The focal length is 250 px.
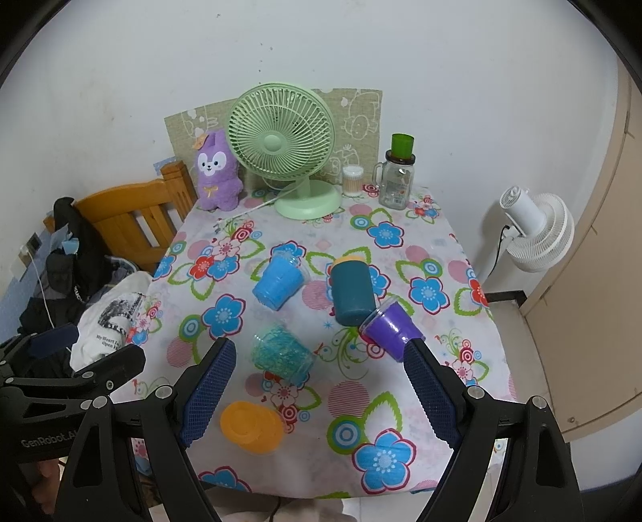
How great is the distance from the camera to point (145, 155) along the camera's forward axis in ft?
1.854

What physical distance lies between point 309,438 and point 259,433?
0.092 meters

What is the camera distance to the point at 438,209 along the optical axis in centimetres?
59.1

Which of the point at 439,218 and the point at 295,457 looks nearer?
the point at 295,457

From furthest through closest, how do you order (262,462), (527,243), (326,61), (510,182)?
(510,182)
(527,243)
(326,61)
(262,462)

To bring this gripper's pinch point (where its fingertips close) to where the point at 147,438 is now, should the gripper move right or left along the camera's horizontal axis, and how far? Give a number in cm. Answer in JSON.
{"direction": "left", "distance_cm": 5.4}

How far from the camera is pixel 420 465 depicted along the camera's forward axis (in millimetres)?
234

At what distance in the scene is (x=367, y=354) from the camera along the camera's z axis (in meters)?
0.354

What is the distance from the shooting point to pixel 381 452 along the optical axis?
10.06 inches

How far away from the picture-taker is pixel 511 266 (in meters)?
0.979

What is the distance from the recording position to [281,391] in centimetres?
32.3

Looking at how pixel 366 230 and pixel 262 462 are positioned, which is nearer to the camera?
pixel 262 462

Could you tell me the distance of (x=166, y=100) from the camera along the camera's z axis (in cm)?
45.4

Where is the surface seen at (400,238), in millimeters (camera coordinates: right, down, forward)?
(178, -79, 517)

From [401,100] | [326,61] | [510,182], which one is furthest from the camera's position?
[510,182]

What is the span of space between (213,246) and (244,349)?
0.915 feet

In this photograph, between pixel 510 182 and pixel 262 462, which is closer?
pixel 262 462

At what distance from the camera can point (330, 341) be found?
37.2cm

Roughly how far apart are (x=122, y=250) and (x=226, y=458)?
0.964 m

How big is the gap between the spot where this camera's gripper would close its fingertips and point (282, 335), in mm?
198

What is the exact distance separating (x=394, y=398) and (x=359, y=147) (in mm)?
597

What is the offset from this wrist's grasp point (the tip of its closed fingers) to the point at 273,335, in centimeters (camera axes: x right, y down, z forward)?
(-6.0, 4.2, 18.2)

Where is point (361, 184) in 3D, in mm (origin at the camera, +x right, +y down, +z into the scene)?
(110, -236, 609)

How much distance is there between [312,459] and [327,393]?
99 mm

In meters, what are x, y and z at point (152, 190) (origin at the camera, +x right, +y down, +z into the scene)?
(-0.525, -0.265, 0.619)

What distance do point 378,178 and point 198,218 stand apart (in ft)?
1.733

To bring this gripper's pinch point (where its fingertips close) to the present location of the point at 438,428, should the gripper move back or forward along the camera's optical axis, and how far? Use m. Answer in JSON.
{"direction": "back", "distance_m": 0.056}
